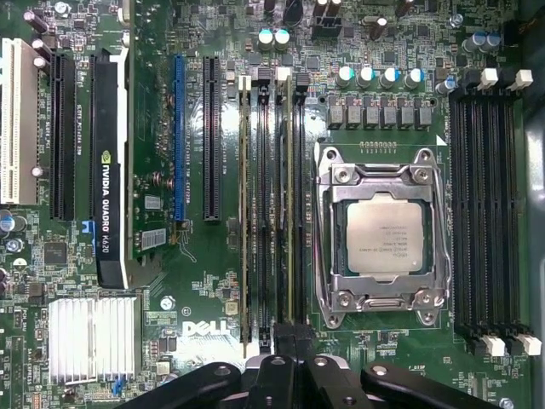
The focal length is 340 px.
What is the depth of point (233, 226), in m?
0.19
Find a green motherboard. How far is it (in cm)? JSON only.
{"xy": [192, 210], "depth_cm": 19.0}
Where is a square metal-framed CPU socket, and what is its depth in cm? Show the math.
Position in the image: (381, 255)
Endpoints: (314, 236), (445, 231)
Span in the image = sqrt((445 - 314)^2 + (236 - 231)^2) = 131 px
True span: about 7.6 cm
Distance from the camera = focal length * true span / span in the image = 340 * 7.6 / 131 = 19.7 cm
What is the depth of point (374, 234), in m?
0.19
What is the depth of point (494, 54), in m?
0.20
